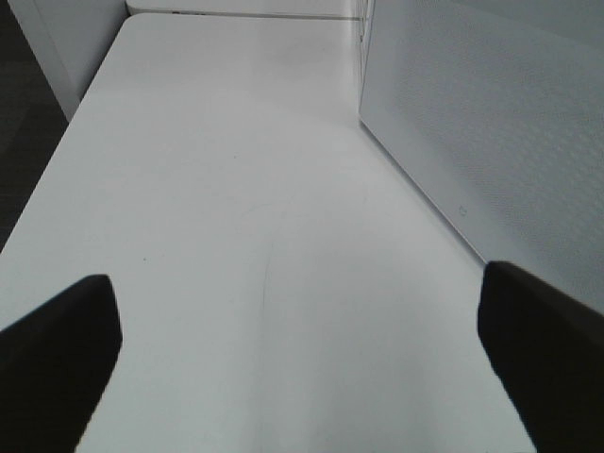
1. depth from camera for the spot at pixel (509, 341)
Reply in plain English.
The distance from the camera to the spot at pixel (509, 341) comes out to 10.9 cm.
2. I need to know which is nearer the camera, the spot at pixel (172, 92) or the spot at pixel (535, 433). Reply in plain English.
In this photo, of the spot at pixel (172, 92) and the spot at pixel (535, 433), the one closer to the camera is the spot at pixel (535, 433).
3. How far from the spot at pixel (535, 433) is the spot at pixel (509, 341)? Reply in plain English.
The Euclidean distance from the spot at pixel (509, 341) to the spot at pixel (535, 433) measures 1.9 cm.
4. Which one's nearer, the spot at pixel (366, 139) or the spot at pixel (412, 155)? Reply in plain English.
The nearer to the camera, of the spot at pixel (366, 139) and the spot at pixel (412, 155), is the spot at pixel (412, 155).
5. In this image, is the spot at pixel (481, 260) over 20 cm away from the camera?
yes
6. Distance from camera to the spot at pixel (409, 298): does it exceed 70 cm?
no
